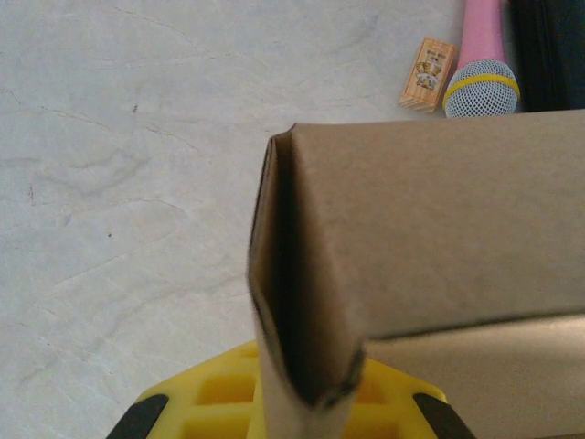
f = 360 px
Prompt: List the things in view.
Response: Brown cardboard, yellow gripper, pink microphone, small wooden block, black object

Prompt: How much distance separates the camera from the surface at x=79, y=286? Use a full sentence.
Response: The surface at x=79, y=286 appears at a camera distance of 0.289 m.

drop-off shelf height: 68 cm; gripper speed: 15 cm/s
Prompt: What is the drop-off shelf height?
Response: 68 cm

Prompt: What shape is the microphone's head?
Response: The microphone's head is rounded, like a ball.

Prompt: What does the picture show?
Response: A yellow gripper is at a piece of folded brown cardboard above a pale marbled surface, with a few objects lying near the top right.

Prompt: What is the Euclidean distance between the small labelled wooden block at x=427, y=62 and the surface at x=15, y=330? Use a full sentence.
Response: Measured in 3D, the distance from the small labelled wooden block at x=427, y=62 to the surface at x=15, y=330 is 0.400 m.

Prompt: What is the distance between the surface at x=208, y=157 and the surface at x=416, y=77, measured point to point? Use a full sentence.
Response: Taking depth into account, the surface at x=208, y=157 and the surface at x=416, y=77 are 0.186 m apart.

